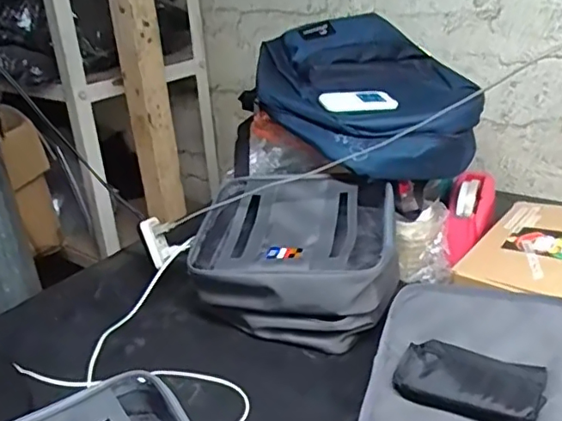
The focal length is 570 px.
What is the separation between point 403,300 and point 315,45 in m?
0.512

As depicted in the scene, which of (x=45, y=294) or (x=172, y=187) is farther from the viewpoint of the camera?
(x=172, y=187)

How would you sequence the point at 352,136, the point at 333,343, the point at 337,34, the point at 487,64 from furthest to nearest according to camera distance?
the point at 487,64
the point at 337,34
the point at 352,136
the point at 333,343

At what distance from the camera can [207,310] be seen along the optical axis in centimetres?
83.9

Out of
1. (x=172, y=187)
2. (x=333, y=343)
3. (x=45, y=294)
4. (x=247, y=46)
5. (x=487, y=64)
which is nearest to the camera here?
(x=333, y=343)

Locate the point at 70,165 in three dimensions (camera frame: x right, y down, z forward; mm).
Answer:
(-608, -130, 1632)

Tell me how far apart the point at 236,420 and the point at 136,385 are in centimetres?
13.7

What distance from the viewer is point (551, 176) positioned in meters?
1.161

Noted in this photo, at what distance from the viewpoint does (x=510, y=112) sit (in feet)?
3.789

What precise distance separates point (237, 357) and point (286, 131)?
1.197 ft

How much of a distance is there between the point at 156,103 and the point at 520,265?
2.634 ft

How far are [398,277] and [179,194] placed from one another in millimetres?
629

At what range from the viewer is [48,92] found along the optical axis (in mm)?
1310

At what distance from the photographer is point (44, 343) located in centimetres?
82.1

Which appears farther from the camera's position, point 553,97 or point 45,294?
point 553,97

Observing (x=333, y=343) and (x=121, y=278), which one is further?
(x=121, y=278)

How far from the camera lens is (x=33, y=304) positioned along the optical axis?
0.869 m

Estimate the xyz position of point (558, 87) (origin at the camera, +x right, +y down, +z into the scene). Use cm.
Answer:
(53.5, -23.7, 108.9)

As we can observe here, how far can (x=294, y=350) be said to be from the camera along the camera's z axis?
76.5cm

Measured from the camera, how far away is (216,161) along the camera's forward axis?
1.747 metres

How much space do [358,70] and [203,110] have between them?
78.3 centimetres

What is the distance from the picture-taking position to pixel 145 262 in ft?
3.127

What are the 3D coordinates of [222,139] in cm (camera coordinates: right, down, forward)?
(-17.8, -21.4, 171.0)
